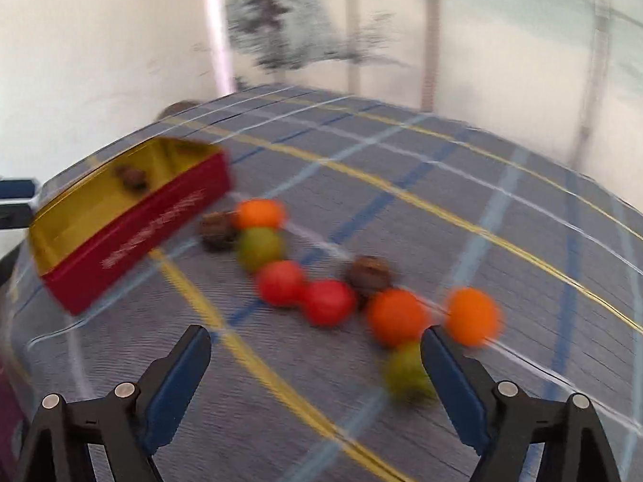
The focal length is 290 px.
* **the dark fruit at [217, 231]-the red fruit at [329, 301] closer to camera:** The red fruit.
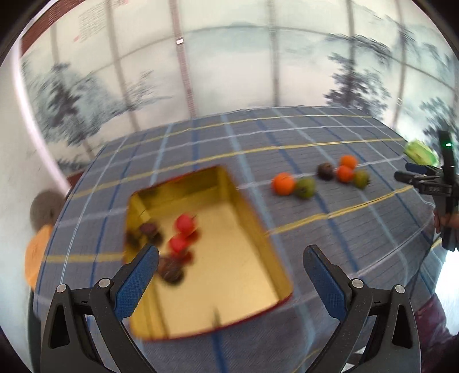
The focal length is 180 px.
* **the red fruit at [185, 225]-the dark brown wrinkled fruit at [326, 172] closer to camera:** The red fruit.
